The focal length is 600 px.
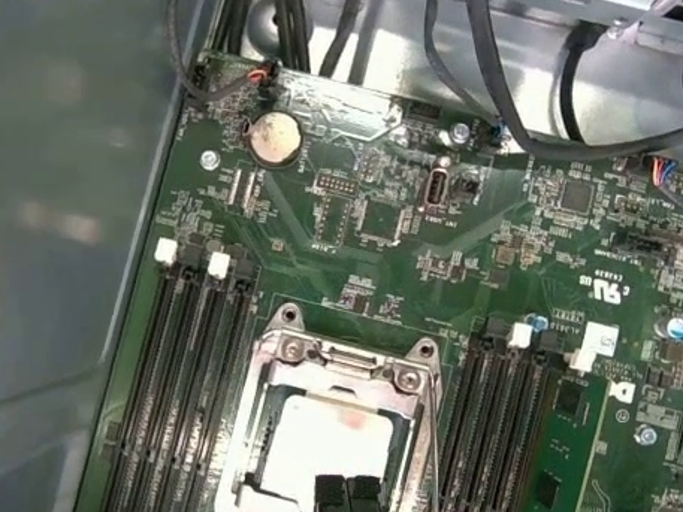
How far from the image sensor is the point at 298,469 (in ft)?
0.73

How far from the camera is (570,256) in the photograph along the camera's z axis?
0.24m

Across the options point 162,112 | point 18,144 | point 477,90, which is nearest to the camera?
point 18,144

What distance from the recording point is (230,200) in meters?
0.24

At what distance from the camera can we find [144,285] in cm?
23.1

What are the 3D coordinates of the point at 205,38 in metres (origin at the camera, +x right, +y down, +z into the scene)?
(-0.057, -0.091, 0.246)

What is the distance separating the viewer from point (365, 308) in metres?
0.23

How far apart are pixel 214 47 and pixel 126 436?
16.3 centimetres

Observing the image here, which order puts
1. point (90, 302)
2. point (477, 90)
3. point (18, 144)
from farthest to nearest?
point (477, 90) → point (90, 302) → point (18, 144)

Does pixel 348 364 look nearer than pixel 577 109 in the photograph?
Yes

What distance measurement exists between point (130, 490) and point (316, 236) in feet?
0.40

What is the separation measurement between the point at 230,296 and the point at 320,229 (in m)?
0.04

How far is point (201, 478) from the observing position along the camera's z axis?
226 millimetres

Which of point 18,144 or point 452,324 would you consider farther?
point 452,324

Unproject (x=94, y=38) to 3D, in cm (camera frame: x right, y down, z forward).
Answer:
(-6.5, -5.7, 15.4)

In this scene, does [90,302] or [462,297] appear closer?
[90,302]

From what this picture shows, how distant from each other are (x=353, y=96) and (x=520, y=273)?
97 millimetres

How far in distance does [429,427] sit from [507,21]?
17.4 centimetres

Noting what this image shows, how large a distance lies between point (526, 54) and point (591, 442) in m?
0.16

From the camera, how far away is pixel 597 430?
20.1 cm

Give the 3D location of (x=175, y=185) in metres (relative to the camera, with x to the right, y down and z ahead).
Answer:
(-0.066, -0.028, 0.235)

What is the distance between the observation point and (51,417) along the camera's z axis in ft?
0.62

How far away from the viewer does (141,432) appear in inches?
8.94
